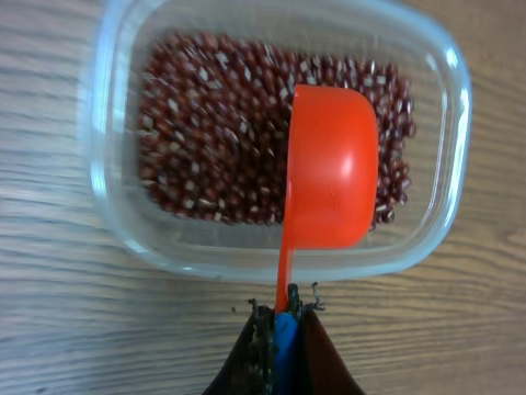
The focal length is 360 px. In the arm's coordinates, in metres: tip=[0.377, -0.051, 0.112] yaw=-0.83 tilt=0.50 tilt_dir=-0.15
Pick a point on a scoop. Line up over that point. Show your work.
Scoop: pixel (332, 149)
Where the gripper would land: (214, 234)
Offset right in the image ≈ 0.020 m
Offset up in the image ≈ 0.047 m
Image right, in the arm's axes = (cos(yaw), sin(yaw)) = (cos(-0.83), sin(-0.83)) = (0.675, -0.738)
Image up, in the arm's axes = (-sin(yaw), cos(yaw)) = (0.738, 0.675)
Move = offset right × image right + offset up × image up = 0.020 × (0.675, -0.738) + 0.047 × (0.738, 0.675) = (0.048, 0.017) m
Goal = tip + move = (0.377, -0.051) + (0.048, 0.017) = (0.425, -0.034) m
Length of the move = √(0.048² + 0.017²) = 0.051 m
Lined up already (within 0.02 m)? 0.051 ≥ 0.02, so no
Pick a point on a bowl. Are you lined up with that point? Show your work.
Bowl: pixel (378, 29)
Where the gripper would land: (214, 234)
Offset right in the image ≈ 0.107 m
Offset up in the image ≈ 0.126 m
Image right, in the arm's axes = (cos(yaw), sin(yaw)) = (cos(-0.83), sin(-0.83)) = (0.675, -0.738)
Image up, in the arm's axes = (-sin(yaw), cos(yaw)) = (0.738, 0.675)
Move = offset right × image right + offset up × image up = 0.107 × (0.675, -0.738) + 0.126 × (0.738, 0.675) = (0.165, 0.006) m
Goal = tip + move = (0.377, -0.051) + (0.165, 0.006) = (0.542, -0.045) m
Length of the move = √(0.165² + 0.006²) = 0.165 m
Lined up (within 0.02 m)? 0.165 ≥ 0.02, so no
